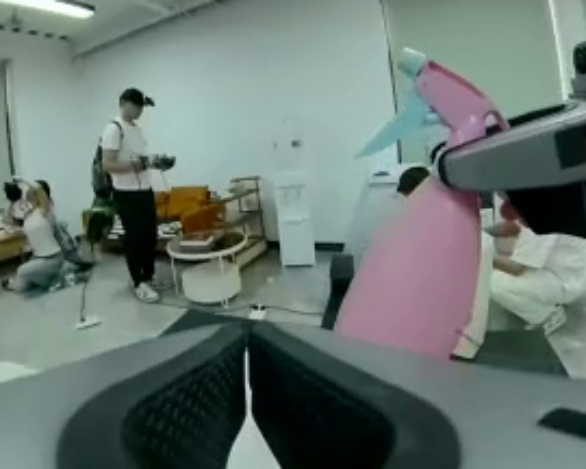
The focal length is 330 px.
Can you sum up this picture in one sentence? A gripper camera looks out over a bright room with several people in it, with a pink spray bottle held up close on the right.
Compute the norm of the vector from the spot at pixel [333, 81] to the standing person near [131, 192]. Answer in m. Use a full sentence. In the real scene, the spot at pixel [333, 81] and the standing person near [131, 192] are separated by 2.02 m, point to point.
In this picture, how far from the camera is the standing person near [131, 192] in m? Use a full sentence. Along the camera's viewing axis, the standing person near [131, 192] is 2.17 m out.
Between the spot at pixel [333, 31] and the spot at pixel [185, 200], what's closest to the camera? Use a full sentence. Depth-wise, of the spot at pixel [333, 31] and the spot at pixel [185, 200], the nearer is the spot at pixel [333, 31].
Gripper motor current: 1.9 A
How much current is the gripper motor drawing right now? The gripper motor is drawing 1.9 A.
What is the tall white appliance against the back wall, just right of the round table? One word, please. Dispenser
Does the spot at pixel [304, 174] fall at a range of less than 1 m from the camera? No.
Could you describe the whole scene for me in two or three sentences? Dark gripper jaws fill the bottom of the view, and a pink spray bottle with a light blue part on its head is up close on the right beside a grey mechanical arm. Behind them is a white-walled room with a water dispenser, an orange sofa and a round table. One person in a black cap stands holding something in both hands, while others are low to the floor at the left and right.
